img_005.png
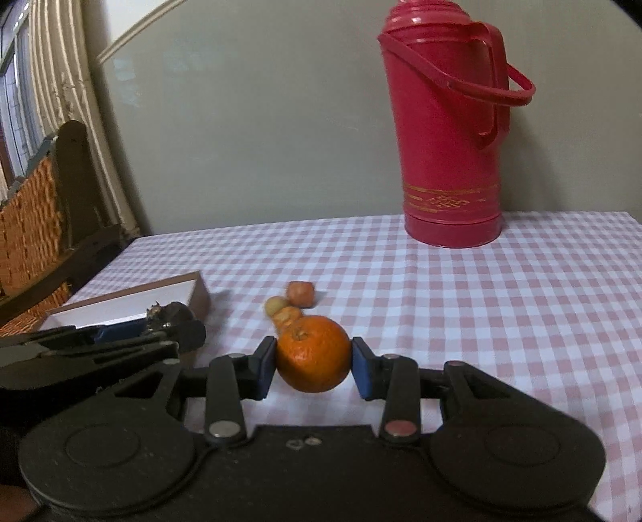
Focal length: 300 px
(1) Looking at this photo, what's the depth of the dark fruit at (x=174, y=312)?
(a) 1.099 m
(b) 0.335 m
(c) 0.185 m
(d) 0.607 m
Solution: c
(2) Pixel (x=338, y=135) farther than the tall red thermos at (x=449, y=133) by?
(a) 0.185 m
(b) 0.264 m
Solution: a
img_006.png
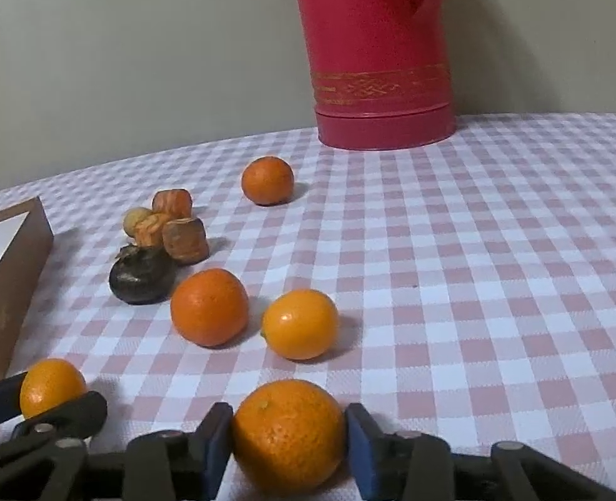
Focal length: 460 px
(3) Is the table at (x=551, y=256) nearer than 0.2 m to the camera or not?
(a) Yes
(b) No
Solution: b
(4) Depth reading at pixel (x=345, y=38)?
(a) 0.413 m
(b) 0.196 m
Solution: a
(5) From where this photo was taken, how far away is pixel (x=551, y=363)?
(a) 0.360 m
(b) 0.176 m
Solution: b
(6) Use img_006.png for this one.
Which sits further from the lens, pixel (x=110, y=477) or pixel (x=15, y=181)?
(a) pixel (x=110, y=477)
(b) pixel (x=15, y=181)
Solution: b
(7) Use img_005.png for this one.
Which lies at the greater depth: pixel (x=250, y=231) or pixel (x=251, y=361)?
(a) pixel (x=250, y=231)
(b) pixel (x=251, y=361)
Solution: a
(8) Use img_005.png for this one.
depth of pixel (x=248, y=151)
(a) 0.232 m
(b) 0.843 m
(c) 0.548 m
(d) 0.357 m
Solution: c
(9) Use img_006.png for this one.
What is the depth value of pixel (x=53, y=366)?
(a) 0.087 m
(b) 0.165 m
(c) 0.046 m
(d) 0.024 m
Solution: b
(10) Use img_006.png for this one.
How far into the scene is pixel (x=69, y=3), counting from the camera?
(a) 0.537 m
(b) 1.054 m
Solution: a
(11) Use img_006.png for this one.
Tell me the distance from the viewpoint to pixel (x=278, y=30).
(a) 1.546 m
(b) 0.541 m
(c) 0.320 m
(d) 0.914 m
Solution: b
